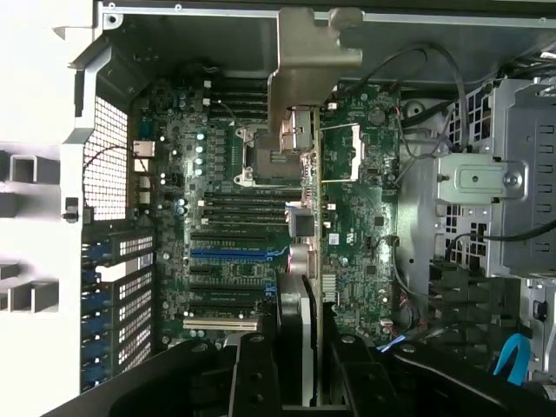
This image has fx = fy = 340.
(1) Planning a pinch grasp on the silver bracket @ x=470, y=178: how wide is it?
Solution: around 1.9 inches
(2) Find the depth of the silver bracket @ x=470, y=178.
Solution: around 12.9 inches
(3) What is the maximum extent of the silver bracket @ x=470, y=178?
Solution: around 3.5 inches
